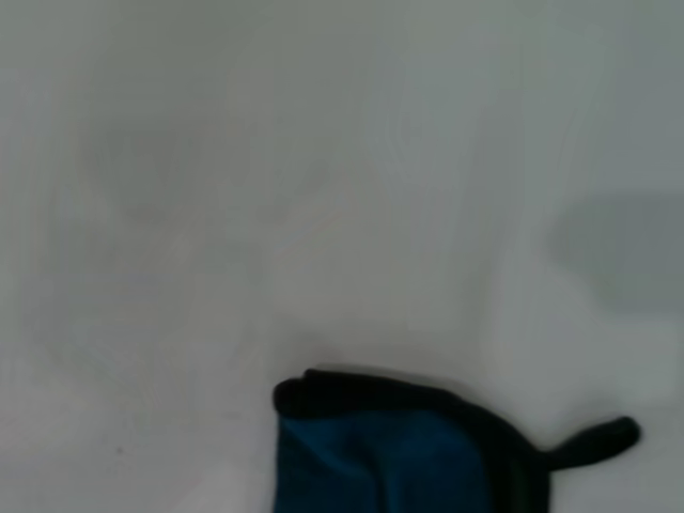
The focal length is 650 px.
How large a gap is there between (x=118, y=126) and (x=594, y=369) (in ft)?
0.777

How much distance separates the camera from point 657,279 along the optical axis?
27.4cm

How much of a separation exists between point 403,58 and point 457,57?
0.94 inches

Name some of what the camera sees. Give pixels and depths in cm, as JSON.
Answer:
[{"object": "rag", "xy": [400, 455], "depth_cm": 26.9}]

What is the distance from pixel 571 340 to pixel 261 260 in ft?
0.451

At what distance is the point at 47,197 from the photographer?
304 mm

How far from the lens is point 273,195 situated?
0.290 meters

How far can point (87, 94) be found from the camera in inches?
11.98

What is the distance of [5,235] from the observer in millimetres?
304

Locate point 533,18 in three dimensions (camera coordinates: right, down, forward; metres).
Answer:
(0.081, -0.105, 0.286)

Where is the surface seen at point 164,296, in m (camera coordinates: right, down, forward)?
(-0.083, 0.017, 0.291)

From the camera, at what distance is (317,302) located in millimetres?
282

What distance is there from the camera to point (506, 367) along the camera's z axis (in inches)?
10.82

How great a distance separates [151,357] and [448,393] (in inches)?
5.17

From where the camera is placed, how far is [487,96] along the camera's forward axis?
0.937 ft
